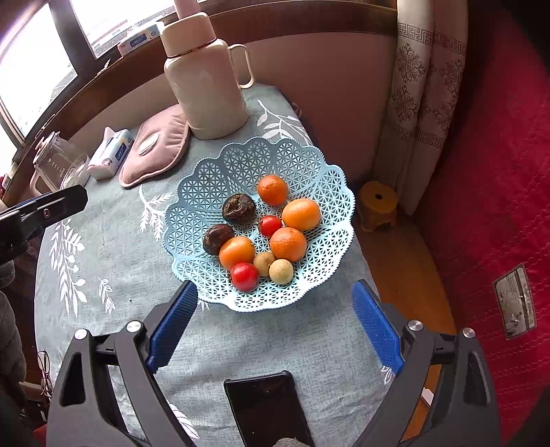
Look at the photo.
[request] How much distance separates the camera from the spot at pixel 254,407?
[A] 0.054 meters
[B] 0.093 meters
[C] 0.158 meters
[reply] C
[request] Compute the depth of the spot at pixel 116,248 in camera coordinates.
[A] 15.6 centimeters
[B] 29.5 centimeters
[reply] B
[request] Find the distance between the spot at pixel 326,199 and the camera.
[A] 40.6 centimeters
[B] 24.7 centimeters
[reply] B
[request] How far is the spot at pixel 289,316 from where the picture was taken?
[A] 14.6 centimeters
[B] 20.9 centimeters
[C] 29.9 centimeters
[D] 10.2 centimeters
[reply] B
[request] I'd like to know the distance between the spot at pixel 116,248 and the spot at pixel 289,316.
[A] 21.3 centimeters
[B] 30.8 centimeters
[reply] B
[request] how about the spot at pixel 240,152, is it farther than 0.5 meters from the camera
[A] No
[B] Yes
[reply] A
